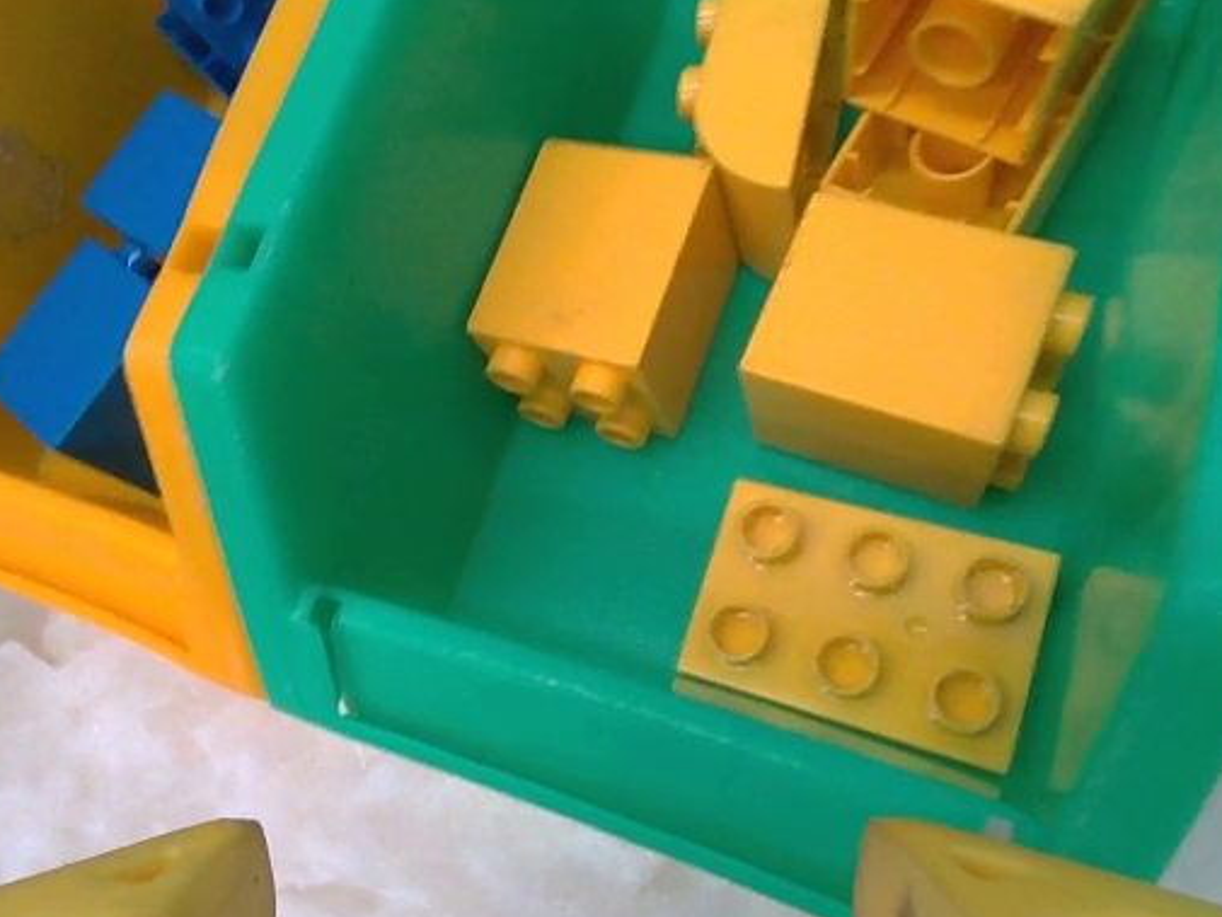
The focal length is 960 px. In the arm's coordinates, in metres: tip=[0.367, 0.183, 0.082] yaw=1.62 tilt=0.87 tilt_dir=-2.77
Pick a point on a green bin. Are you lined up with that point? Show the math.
Green bin: at (584, 741)
Where the gripper would land if lowered vertically: (664, 866)
Gap right in the image ~ -0.008 m
Gap up in the image ~ 0.016 m
Image right, in the arm's axes = (cos(yaw), sin(yaw)) = (cos(1.62), sin(1.62)) = (-0.049, 0.999)
Image up, in the arm's axes = (-sin(yaw), cos(yaw)) = (-0.999, -0.049)
Move = gap right * image right + gap up * image up = -0.008 * (-0.049, 0.999) + 0.016 * (-0.999, -0.049) = (-0.016, -0.009) m
New position = tip + move = (0.367, 0.183) + (-0.016, -0.009) = (0.351, 0.174) m
Distance to move = sqrt((-0.016)**2 + (-0.009)**2) = 0.018 m
Lined up (within 0.02 m)? 0.018 < 0.02, so yes
